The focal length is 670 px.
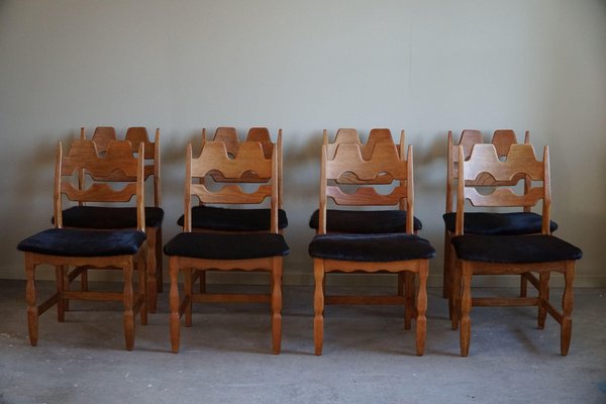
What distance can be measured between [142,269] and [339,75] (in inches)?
74.2

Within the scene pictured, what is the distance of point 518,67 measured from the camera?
15.1 feet

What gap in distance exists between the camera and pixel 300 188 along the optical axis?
4723 millimetres

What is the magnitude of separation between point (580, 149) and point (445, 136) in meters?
0.94

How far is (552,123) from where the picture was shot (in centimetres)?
463

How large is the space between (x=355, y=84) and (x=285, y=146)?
65 cm

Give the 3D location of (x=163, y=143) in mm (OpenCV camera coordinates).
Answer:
(-986, -409, 4711)

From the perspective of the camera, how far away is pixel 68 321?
4004mm

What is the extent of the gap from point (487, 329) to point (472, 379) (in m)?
0.73

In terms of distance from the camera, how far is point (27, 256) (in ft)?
11.5

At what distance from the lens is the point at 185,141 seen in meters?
4.70

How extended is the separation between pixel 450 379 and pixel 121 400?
1548 millimetres

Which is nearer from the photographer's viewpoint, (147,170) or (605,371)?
(605,371)

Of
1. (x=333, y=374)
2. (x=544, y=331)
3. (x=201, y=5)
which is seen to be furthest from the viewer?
(x=201, y=5)

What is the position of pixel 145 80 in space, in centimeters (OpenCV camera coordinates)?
(-110, -85, 468)

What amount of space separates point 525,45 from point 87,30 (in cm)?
303

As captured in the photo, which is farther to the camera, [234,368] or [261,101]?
[261,101]

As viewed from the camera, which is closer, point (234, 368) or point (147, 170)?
point (234, 368)

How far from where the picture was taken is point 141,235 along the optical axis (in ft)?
12.1

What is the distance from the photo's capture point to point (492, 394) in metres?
3.07

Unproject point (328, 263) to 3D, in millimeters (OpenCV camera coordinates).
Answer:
(133, 315, 3443)

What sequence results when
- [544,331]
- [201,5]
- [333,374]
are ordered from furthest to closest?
[201,5]
[544,331]
[333,374]

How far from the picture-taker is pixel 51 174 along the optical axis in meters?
4.77
